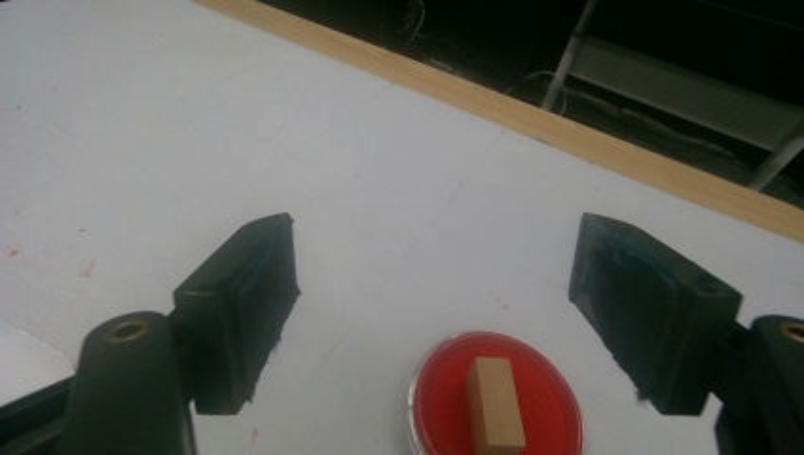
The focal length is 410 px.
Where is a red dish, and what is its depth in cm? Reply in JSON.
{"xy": [437, 400], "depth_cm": 18.2}
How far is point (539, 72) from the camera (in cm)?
156.4
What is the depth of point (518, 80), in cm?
163.4
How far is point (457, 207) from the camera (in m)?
0.294
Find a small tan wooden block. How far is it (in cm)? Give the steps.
Location: (497, 431)
Edges: (471, 408), (516, 403)
Apparent span = √((516 - 471)² + (408 - 403)²) = 45 px
Physical span ≈ 1.8 cm
Depth = focal length × physical span / apparent span = 410 × 1.8 / 45 = 16.4 cm
